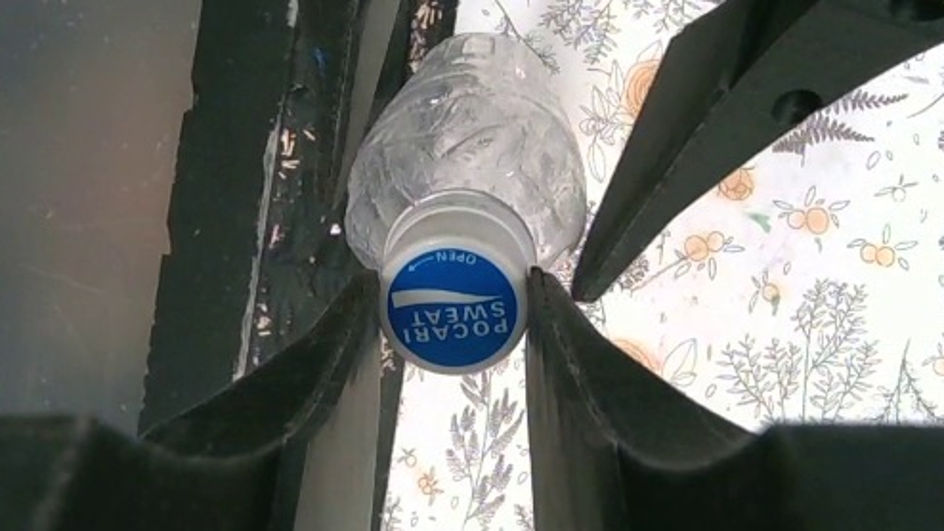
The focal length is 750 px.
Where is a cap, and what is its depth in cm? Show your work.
Location: (461, 251)
Endpoints: (443, 371), (468, 191)
Size in pixels = sqrt((468 - 443)^2 + (371 - 191)^2) = 182 px
Physical size ≈ 3.6 cm
Depth = focal length * physical size / size in pixels = 750 * 3.6 / 182 = 14.8 cm
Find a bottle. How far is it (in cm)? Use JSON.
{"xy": [467, 174], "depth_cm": 16.6}
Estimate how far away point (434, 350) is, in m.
0.144
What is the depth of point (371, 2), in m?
0.151
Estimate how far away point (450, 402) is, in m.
0.388
